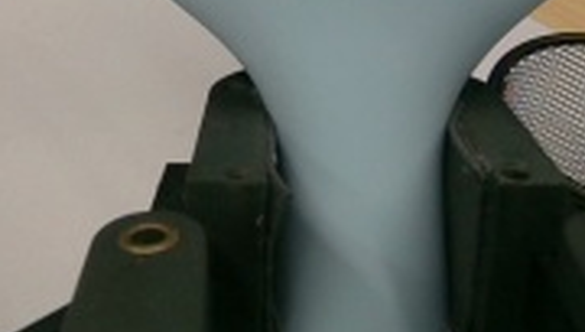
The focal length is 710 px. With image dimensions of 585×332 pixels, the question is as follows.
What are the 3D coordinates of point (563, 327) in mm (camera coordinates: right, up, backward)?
(27, -16, -72)

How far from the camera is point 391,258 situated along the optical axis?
0.087 meters

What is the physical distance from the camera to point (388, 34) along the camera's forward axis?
0.255 feet

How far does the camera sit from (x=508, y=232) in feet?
0.245

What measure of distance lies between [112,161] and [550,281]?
0.308m

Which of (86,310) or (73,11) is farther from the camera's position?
(73,11)

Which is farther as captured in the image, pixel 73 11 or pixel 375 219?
pixel 73 11

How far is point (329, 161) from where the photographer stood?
86 millimetres

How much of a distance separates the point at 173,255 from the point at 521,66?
0.226 meters

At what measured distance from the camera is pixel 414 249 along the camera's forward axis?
88mm

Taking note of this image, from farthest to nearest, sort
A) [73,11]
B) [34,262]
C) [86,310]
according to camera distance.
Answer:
1. [73,11]
2. [34,262]
3. [86,310]

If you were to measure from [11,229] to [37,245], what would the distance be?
17mm

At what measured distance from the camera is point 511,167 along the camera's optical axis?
0.248 ft

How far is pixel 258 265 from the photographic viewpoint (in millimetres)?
75

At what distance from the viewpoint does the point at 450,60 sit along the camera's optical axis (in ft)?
0.270

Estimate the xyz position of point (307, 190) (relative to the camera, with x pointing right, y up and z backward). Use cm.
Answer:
(0.2, -0.3, -8.7)

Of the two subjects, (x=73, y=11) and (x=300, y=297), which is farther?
(x=73, y=11)

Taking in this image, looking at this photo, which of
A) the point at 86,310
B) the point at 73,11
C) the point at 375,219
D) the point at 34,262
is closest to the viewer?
the point at 86,310

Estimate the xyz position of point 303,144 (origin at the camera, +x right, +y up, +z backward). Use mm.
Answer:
(1, 3, -87)

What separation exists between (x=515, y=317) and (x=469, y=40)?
31 millimetres

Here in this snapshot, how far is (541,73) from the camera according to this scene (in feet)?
0.887
